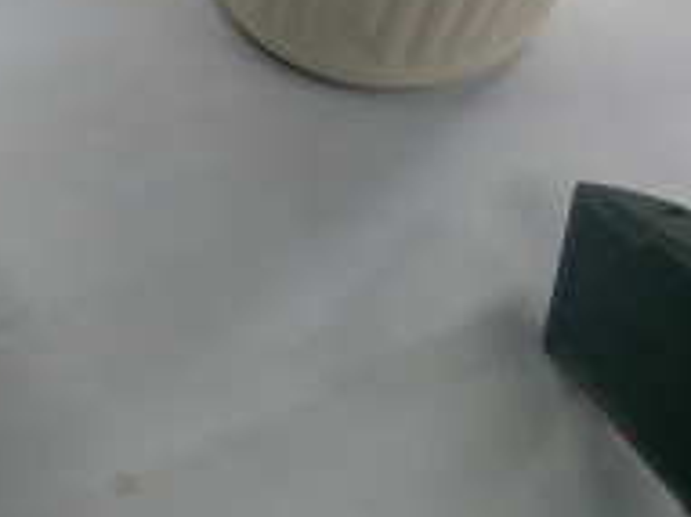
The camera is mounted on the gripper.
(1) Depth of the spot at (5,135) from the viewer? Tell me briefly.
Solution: 10.9 centimeters from the camera.
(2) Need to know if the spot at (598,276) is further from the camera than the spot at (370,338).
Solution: No.
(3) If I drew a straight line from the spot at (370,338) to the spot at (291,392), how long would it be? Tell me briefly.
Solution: ~1.3 centimeters
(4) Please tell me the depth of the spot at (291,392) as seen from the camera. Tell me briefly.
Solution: 10.3 centimeters.
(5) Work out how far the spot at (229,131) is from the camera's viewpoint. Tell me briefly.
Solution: It's roughly 11.6 centimeters from the lens.
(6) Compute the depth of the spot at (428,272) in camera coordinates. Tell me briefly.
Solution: Estimated at 11.3 centimeters.
